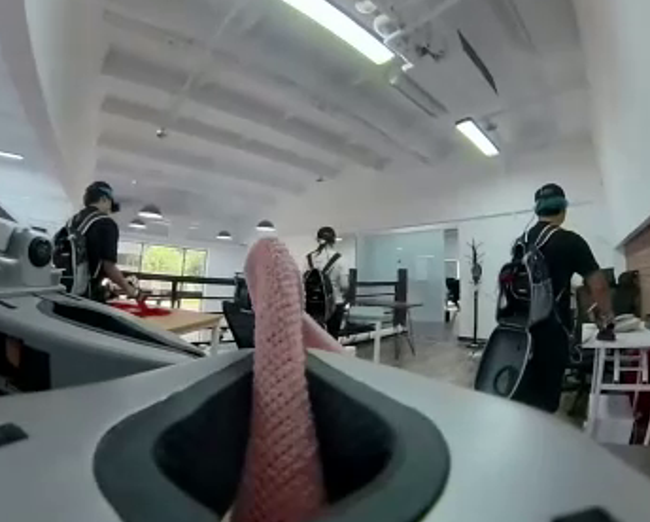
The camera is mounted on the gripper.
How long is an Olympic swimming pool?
An Olympic swimming pool is 50 metres long.

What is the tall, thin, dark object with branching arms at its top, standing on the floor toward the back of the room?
A coat stand

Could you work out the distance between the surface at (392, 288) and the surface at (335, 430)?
around 19.3 ft

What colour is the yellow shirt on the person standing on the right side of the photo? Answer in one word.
Black

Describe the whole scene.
This is a wide view of a bright indoor workspace with a white ceiling, strip lights and several tables. Three people wearing backpacks and headgear are standing around the room, at least two of them working at tables. In the foreground, a pink textured object rises up in front of a dark rounded opening in a grey surface.

